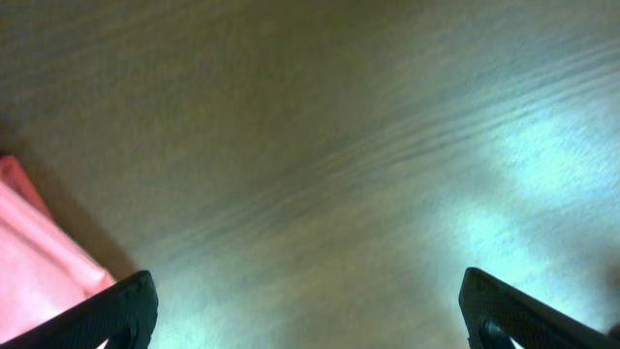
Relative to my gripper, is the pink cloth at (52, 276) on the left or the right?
Left.
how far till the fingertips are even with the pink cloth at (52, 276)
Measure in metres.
Approximately 0.104m.
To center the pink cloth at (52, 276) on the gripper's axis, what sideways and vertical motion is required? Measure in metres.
0.192m to the left / 0.098m down.
